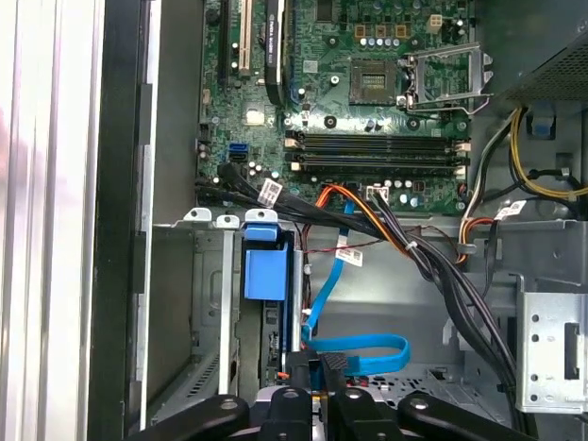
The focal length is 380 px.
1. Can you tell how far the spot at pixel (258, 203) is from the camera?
Approx. 11.0 inches.
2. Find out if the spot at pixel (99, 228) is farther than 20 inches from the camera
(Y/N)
N.
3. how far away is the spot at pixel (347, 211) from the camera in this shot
Approx. 11.8 inches.
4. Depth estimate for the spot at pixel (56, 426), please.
Approx. 13.9 inches.
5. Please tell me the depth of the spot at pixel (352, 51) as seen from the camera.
Approx. 13.5 inches.
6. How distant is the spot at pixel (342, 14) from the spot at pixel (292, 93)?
Approx. 3.5 inches.
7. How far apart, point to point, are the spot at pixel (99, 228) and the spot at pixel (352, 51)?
Approx. 10.7 inches.
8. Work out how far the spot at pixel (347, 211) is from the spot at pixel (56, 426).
Approx. 13.6 inches.
